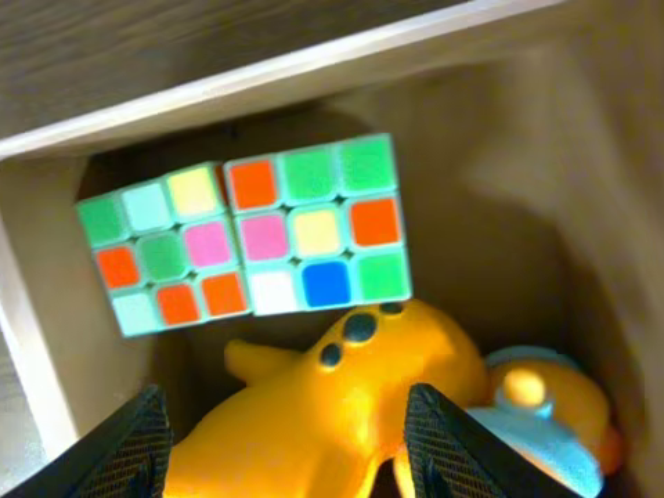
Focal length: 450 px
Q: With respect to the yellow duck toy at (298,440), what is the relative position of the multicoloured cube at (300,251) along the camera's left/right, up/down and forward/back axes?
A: 0.1 cm right / 6.7 cm up / 0.4 cm back.
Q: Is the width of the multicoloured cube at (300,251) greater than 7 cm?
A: No.
